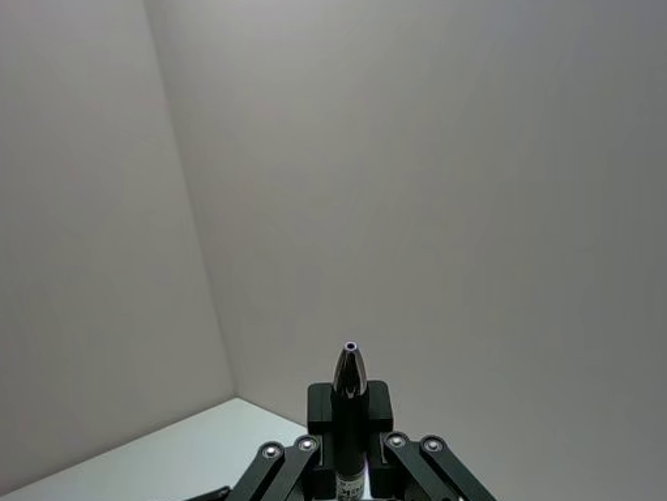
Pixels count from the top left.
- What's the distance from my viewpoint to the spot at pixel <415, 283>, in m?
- Its depth is about 0.539 m.
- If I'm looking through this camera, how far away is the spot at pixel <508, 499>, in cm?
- Approximately 50.4 cm.
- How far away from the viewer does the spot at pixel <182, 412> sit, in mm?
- About 955 mm from the camera.
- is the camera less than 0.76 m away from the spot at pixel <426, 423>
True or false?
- true
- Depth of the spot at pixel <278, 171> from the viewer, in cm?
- About 69.9 cm.
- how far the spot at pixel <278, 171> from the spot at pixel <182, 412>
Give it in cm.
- I get 52.5 cm.
